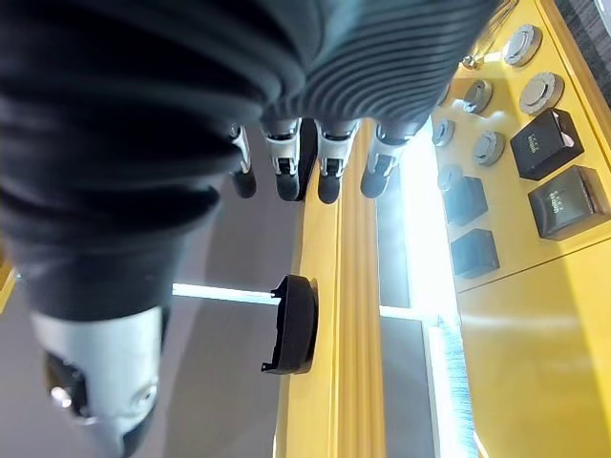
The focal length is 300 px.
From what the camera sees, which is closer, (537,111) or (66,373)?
(66,373)

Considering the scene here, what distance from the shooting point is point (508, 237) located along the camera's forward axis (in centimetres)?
66.4

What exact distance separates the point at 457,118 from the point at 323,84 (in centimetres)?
101.6

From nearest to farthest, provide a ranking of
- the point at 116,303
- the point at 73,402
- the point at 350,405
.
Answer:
the point at 116,303, the point at 73,402, the point at 350,405

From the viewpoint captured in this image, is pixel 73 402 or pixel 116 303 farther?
pixel 73 402

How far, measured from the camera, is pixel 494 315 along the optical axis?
680 millimetres

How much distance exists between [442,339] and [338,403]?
0.829 metres

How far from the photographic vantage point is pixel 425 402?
3.011ft

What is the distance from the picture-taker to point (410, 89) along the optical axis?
8.2cm

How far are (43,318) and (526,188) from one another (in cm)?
80.0

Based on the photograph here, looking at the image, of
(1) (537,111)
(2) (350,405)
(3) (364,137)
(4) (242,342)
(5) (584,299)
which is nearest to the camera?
(2) (350,405)

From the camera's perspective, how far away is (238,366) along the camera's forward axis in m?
0.944

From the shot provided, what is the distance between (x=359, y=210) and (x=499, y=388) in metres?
0.562

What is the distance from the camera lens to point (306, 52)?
0.209 ft

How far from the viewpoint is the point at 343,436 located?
276mm

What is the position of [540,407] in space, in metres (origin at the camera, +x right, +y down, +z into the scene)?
(0.460, 0.301, 0.544)

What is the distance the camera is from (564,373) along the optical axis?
51.2 cm

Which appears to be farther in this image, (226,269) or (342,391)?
(226,269)

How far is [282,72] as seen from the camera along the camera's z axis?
0.066 metres

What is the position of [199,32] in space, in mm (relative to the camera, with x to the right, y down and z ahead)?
(-15, -35, 50)

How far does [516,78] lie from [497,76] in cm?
7.4

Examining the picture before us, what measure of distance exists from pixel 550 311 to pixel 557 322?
2.2 centimetres

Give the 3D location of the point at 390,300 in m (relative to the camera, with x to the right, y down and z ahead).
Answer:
(0.347, 0.194, 1.027)
